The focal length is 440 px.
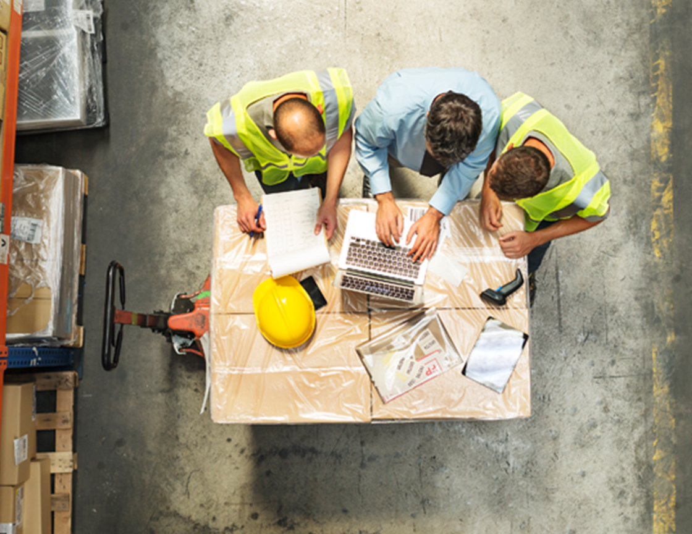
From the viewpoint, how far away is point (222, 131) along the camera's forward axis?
202cm

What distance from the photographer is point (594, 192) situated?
78.3 inches

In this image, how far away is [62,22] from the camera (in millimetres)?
3023

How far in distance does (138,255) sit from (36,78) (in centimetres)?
136

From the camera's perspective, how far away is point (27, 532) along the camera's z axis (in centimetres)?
279

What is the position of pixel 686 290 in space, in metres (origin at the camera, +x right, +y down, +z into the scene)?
(2.47, 0.17, 3.18)

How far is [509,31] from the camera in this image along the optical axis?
10.8 feet

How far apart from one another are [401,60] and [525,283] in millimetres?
1995

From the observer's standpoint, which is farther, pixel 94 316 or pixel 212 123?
pixel 94 316

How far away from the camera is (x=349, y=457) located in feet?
10.2

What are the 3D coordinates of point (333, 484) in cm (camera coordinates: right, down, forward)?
(-9, 154, 309)

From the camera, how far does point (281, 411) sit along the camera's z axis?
2.22 metres

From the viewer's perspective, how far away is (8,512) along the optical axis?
264 cm

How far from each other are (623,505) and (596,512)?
20cm

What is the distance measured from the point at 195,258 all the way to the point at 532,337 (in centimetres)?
252

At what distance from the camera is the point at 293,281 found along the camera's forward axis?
2.24 metres

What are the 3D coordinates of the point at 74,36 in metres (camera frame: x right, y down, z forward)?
(-1.87, -1.59, 3.01)

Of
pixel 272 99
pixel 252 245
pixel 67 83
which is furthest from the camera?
pixel 67 83

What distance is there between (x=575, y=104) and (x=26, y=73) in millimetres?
3900

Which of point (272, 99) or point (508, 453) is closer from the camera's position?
point (272, 99)

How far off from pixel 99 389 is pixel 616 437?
3717 mm

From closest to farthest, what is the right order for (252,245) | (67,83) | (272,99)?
(272,99)
(252,245)
(67,83)

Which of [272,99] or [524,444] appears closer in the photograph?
[272,99]
